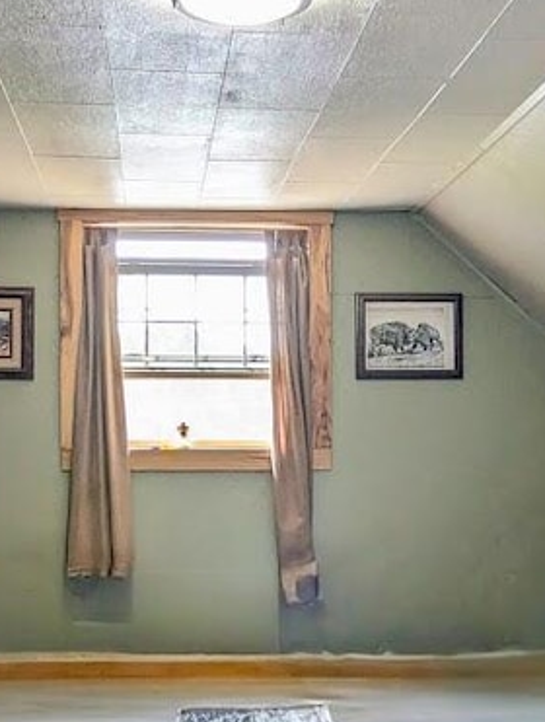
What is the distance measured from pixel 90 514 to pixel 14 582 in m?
0.57

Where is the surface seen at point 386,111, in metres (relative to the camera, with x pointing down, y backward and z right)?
(-0.93, -3.96, 0.42)

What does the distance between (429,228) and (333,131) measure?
1632 mm

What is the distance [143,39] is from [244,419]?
2762 millimetres

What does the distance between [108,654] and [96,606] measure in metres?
0.27

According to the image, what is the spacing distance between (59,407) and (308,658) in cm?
193

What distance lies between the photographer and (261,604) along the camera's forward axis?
17.9ft

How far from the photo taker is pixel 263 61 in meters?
3.46

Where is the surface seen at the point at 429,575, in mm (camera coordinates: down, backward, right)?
(1200, -5571, 870)

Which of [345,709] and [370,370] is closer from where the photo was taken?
[345,709]

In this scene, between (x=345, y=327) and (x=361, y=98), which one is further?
(x=345, y=327)

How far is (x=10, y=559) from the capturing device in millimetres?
5341

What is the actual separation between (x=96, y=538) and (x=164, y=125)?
7.52 ft

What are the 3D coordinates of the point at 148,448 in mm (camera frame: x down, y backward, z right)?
(487, -5480, -680)

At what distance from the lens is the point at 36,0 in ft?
9.76

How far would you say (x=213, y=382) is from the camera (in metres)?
5.68

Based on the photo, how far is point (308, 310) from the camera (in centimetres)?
559

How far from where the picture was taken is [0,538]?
535 centimetres

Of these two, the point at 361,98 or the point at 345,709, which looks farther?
the point at 345,709

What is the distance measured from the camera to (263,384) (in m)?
5.70

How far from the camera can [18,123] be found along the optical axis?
13.3 ft

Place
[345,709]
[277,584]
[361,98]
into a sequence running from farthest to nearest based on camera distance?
[277,584]
[345,709]
[361,98]

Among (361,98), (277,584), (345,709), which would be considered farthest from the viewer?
(277,584)
